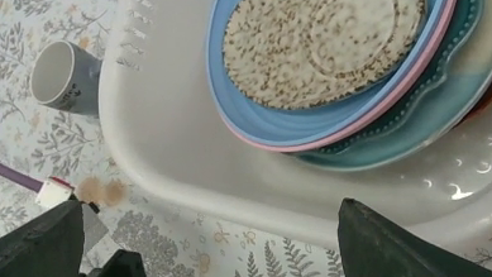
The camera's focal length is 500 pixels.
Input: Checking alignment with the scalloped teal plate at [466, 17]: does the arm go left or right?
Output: right
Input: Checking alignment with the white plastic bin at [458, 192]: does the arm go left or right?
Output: right
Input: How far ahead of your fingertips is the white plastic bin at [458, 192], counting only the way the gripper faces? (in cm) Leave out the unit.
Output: 11.1
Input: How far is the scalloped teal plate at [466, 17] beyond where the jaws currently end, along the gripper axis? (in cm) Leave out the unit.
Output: 14.7
